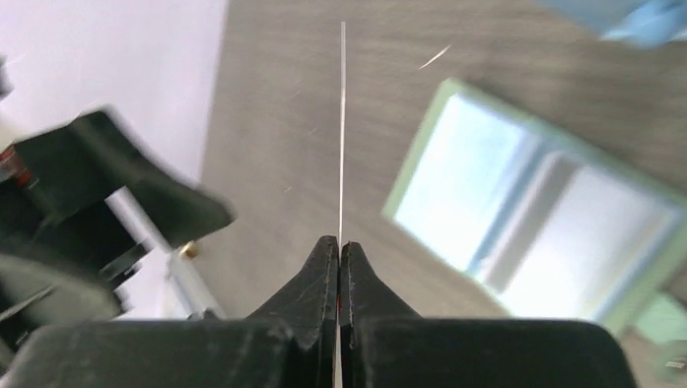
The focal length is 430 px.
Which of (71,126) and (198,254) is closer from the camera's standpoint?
(71,126)

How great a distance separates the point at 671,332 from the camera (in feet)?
0.613

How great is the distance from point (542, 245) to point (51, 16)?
2.133ft

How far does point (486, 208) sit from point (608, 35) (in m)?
0.108

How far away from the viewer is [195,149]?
0.703m

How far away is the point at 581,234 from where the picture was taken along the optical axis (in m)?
0.210

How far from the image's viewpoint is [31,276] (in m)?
0.183

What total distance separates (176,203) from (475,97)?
0.642ft

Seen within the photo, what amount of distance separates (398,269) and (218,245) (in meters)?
0.364

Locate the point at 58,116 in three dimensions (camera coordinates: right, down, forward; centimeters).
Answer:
(-40.3, -10.9, 60.5)

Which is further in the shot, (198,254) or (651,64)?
(198,254)

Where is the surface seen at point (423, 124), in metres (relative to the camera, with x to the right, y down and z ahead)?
(0.058, -0.050, 0.309)

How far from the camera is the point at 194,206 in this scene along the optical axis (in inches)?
9.56

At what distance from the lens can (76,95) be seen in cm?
60.9

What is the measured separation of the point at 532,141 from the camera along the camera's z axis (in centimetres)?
23.3

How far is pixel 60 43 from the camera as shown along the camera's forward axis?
58.0 cm

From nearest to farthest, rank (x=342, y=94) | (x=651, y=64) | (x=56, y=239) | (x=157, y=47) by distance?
(x=651, y=64) → (x=56, y=239) → (x=342, y=94) → (x=157, y=47)

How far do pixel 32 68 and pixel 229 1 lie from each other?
277 mm

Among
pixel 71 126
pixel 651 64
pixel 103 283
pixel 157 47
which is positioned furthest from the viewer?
pixel 157 47

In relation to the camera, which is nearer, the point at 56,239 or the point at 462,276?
the point at 56,239

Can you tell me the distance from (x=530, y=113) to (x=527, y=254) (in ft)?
0.265

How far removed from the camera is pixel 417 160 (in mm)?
306

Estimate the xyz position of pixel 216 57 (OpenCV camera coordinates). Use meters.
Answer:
(-0.190, -0.204, 0.640)
